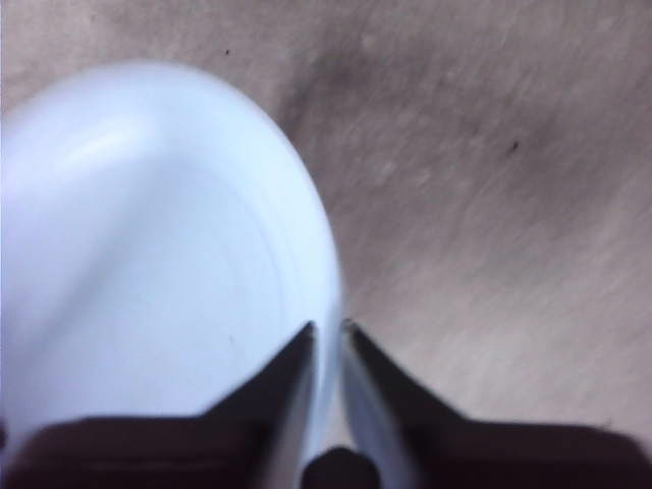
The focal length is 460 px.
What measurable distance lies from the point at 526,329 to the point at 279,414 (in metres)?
0.23

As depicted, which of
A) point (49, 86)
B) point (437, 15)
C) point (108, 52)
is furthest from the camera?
point (49, 86)

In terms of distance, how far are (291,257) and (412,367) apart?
0.18 meters

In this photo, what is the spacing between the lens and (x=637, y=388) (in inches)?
10.21

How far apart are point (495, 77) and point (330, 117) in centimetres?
10.9

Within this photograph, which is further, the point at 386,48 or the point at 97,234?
the point at 386,48

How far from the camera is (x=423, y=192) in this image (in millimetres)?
299

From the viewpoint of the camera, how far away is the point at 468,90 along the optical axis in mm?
284

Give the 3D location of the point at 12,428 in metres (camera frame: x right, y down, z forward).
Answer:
(-0.117, 0.067, 0.166)

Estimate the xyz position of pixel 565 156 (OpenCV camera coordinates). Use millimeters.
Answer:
(133, -50, 266)

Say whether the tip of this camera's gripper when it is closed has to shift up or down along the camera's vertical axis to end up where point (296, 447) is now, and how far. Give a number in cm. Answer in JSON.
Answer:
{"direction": "down", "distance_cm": 2.9}

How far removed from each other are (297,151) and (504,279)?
165mm

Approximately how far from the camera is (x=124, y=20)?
0.39 meters

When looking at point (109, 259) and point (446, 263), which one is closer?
point (109, 259)

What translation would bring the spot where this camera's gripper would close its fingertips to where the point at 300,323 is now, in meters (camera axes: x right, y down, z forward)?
(-0.012, 0.002, 0.023)

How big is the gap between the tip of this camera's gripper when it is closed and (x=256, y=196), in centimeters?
6.0

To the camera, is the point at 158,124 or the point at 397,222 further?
the point at 397,222

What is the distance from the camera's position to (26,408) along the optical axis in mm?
166

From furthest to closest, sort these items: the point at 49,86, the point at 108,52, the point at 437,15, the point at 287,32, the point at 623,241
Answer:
the point at 49,86
the point at 108,52
the point at 287,32
the point at 437,15
the point at 623,241

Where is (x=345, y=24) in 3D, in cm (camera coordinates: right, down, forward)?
(0.8, -14.7, 31.1)

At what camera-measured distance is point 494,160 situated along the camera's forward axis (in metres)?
0.28

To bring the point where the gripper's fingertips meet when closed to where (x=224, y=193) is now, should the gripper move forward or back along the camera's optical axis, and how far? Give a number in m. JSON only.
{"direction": "forward", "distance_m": 0.028}

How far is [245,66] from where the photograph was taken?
0.34 meters

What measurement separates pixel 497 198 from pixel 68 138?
22.7 centimetres

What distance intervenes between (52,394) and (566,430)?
170 millimetres

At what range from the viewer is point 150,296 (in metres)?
0.16

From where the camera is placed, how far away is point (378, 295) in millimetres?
316
